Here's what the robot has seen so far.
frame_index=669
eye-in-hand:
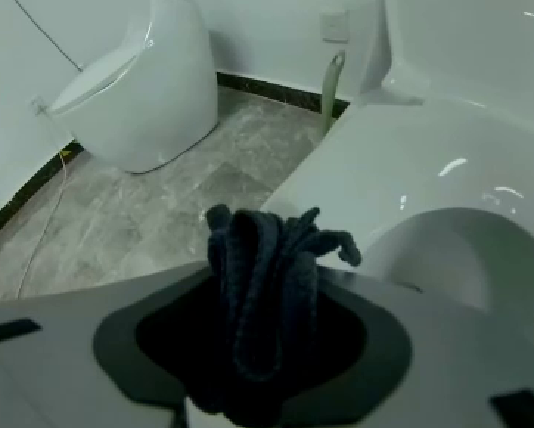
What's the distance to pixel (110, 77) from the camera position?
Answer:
Approximately 49.0 centimeters
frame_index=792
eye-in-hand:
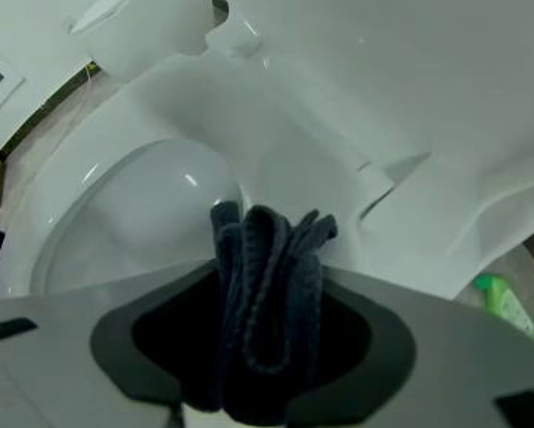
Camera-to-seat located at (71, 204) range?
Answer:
Approximately 23.2 centimeters
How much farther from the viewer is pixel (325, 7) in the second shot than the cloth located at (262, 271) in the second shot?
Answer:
Approximately 2.2 centimeters
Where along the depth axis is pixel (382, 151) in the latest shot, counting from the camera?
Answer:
Approximately 14.3 centimeters
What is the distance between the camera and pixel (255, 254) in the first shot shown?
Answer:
Approximately 9.8 centimeters
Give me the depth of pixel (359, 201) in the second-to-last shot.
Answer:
Approximately 16.6 centimeters
